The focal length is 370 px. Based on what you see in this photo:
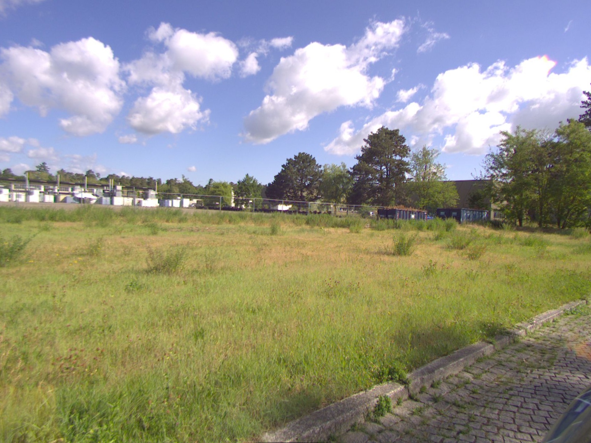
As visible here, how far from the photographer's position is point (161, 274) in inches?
284

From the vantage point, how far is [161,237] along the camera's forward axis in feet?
45.9

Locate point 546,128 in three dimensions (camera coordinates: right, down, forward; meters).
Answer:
(23.82, -8.48, 34.81)

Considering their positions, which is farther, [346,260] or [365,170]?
[365,170]

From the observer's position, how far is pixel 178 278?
23.0 feet

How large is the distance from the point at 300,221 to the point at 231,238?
36.2 feet

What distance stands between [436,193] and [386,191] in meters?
9.87

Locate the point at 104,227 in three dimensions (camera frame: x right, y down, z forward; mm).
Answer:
(-8864, 289, 16941)

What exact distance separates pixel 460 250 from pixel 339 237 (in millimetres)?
5970

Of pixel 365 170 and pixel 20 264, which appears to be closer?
pixel 20 264

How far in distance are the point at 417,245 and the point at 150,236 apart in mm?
10779

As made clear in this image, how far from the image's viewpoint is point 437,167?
227 ft

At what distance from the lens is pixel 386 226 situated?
79.8ft

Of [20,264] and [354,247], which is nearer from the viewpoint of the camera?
[20,264]

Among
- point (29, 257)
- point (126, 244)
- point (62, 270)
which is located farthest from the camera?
point (126, 244)

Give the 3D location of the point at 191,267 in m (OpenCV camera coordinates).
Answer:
(-2.34, 0.99, 8.29)

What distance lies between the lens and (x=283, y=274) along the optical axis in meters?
7.72

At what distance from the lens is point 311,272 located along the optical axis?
26.1 ft

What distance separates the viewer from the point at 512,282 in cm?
785

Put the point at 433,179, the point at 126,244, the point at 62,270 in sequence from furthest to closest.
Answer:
1. the point at 433,179
2. the point at 126,244
3. the point at 62,270

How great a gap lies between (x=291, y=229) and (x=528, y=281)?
48.9ft

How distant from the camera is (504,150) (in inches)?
1446

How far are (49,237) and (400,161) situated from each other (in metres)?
70.0
